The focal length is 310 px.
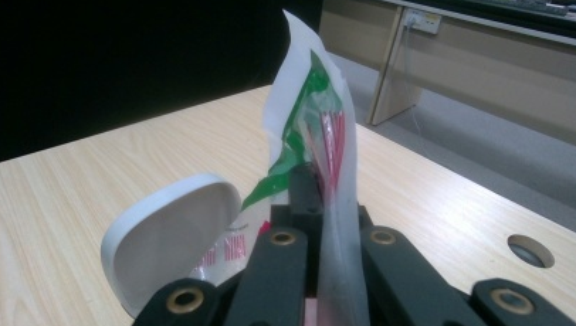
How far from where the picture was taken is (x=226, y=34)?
3.562 feet

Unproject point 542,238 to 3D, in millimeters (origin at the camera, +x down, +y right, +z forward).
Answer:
(99, 332, 401)

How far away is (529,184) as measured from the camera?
165.2 cm

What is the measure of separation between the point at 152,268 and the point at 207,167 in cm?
30.2

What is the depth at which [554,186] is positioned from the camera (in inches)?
65.53

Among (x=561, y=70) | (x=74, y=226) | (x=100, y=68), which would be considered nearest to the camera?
(x=74, y=226)

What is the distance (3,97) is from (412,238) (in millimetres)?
902

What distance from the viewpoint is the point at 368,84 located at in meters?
2.34

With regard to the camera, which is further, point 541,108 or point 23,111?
point 541,108

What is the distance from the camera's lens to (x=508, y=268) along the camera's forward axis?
354 millimetres

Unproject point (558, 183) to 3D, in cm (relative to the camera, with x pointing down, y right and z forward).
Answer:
(11.2, 147.5, 168.4)

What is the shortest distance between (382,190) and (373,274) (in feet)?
1.32

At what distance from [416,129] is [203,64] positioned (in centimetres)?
147.8

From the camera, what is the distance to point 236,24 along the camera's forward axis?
3.607 feet

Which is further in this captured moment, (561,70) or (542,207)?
(542,207)

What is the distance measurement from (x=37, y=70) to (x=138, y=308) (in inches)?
32.45

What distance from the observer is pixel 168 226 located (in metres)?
0.14

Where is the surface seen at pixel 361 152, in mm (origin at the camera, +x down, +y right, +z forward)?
(-18, 123, 520)

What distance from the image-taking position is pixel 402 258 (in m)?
0.06

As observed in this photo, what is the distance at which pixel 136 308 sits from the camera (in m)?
0.15

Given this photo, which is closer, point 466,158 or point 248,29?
point 248,29

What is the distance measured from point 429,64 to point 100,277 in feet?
5.75

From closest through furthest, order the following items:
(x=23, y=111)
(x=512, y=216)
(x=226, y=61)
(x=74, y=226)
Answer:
(x=74, y=226) → (x=512, y=216) → (x=23, y=111) → (x=226, y=61)
